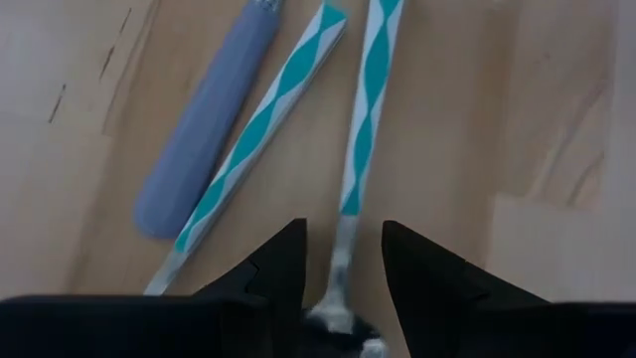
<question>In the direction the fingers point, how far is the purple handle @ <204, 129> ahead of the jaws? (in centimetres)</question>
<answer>Estimated 1.0 cm.</answer>
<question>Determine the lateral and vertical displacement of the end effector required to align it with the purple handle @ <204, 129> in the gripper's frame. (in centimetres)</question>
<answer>The gripper should go 4.9 cm to the left and 3.5 cm up.</answer>
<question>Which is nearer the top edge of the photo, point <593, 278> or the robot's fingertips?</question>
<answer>The robot's fingertips are nearer the top of the photo than point <593, 278>.</answer>
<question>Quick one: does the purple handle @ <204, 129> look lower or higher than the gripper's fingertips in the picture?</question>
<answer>In the picture, the purple handle @ <204, 129> appears higher than the gripper's fingertips.</answer>
